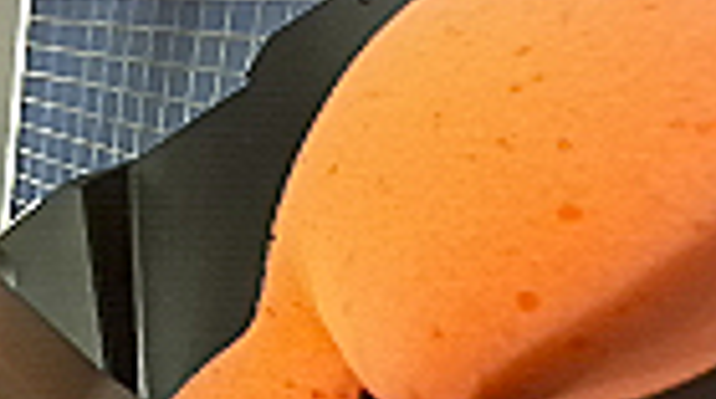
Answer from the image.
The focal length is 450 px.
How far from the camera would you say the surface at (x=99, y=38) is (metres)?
0.737 metres
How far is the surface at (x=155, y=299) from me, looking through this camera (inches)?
13.7 inches
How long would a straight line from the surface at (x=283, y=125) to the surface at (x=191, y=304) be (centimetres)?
16.1 centimetres
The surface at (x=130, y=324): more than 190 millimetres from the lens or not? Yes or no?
Yes
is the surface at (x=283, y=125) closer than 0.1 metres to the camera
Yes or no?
No
